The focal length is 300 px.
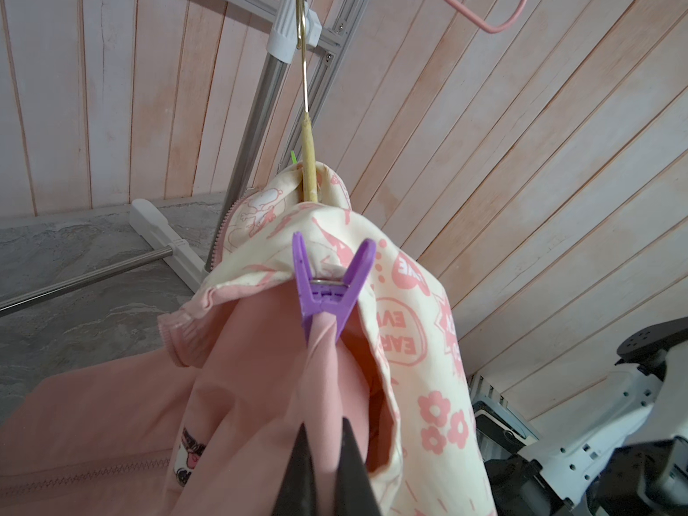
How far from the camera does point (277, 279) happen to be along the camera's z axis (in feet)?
0.415

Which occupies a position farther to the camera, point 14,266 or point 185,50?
point 185,50

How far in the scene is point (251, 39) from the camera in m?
0.567

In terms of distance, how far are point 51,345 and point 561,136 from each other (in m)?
0.844

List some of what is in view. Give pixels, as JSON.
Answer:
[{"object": "purple clothespin", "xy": [326, 296]}]

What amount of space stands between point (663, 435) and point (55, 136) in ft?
2.623

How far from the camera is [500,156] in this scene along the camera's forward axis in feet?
2.052

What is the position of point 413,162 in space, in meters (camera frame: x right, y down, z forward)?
(0.162, -0.208, 0.714)

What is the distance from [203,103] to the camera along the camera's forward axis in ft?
1.847

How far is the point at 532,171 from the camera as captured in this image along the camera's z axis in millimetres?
604

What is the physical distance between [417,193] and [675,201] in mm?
428

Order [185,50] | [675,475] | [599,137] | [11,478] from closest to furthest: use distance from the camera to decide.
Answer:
[11,478], [675,475], [185,50], [599,137]

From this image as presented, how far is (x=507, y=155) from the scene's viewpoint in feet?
2.033

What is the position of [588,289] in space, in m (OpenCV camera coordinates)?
(0.478, 0.060, 0.604)

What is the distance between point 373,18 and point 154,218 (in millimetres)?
614

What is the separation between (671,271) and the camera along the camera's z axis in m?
0.540

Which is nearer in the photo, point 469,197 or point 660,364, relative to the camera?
point 660,364

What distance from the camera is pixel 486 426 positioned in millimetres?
601
